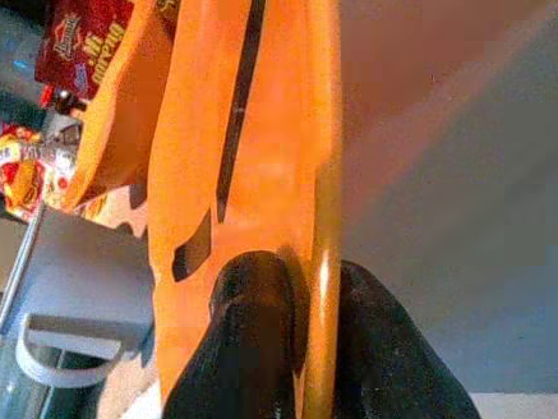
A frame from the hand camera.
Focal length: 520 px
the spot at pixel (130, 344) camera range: 27.9 cm
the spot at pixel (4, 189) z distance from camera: 59.6 cm
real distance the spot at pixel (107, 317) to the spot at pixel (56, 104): 39.2 cm
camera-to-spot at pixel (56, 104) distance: 58.1 cm
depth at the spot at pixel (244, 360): 6.3 cm
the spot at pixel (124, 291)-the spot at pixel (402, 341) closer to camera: The spot at pixel (402, 341)
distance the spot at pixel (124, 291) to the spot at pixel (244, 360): 23.2 cm
